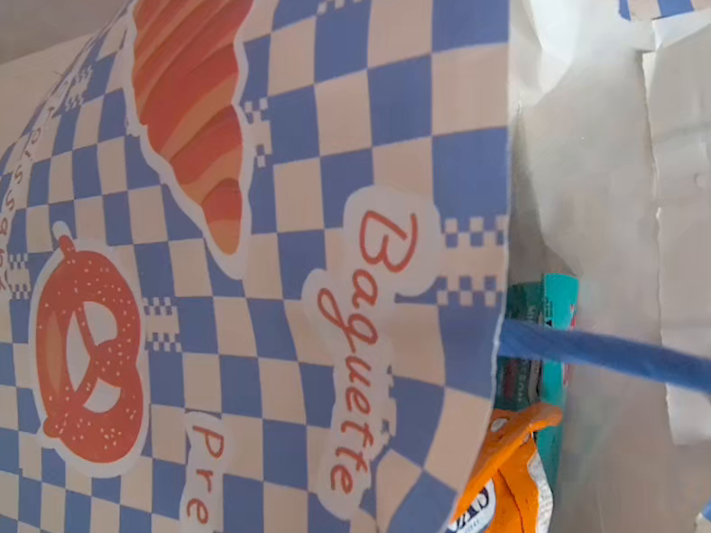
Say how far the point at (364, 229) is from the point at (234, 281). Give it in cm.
Roughly 3 cm in a straight line.

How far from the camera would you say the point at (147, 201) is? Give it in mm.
It's roughly 132 mm from the lens.

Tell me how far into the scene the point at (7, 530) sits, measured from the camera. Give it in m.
0.18 m, roughly.

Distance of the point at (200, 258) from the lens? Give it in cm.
I'd estimate 12 cm.

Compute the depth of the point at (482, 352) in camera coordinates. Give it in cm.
Depth: 8 cm.

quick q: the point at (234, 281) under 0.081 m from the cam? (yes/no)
no

